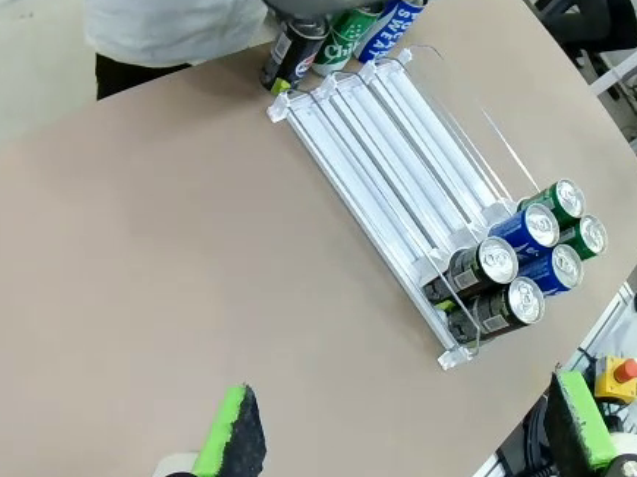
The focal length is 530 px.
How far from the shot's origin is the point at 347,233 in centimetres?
61.6

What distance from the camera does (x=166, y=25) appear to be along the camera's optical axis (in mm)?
675

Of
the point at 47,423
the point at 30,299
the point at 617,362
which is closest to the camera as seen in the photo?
the point at 47,423

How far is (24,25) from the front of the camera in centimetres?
144.9

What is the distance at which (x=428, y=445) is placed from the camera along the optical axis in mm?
558

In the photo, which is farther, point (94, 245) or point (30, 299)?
point (94, 245)

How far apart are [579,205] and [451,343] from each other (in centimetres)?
22.9

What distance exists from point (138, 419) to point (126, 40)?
1.688ft

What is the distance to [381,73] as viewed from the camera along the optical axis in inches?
28.42

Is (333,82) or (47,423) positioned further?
(333,82)

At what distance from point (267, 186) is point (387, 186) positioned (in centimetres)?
15.5

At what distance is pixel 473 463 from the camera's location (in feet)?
1.876

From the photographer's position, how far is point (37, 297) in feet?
1.510

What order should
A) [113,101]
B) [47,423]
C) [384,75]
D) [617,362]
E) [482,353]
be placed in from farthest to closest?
[617,362]
[384,75]
[482,353]
[113,101]
[47,423]

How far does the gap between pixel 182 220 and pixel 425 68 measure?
45.4 centimetres

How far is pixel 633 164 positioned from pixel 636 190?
0.067 metres

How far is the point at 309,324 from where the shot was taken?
0.559m

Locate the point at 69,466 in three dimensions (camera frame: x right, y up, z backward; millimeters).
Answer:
(-231, -205, -418)

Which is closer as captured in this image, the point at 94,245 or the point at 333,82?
the point at 94,245

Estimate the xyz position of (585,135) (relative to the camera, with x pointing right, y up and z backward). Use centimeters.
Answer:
(49.6, 19.6, -89.7)

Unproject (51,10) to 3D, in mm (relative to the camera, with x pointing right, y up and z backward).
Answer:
(-900, 749, -1505)

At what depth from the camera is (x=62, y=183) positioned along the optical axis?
507mm

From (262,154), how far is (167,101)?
128 millimetres
